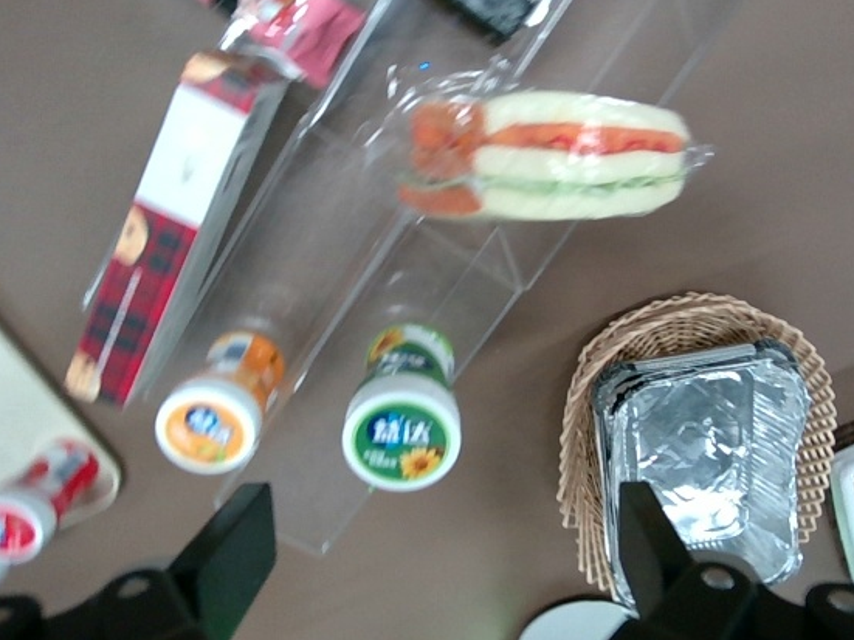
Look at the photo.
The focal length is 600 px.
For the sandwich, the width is 0.049 meters.
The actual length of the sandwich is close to 0.137 meters.
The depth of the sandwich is 0.222 meters.
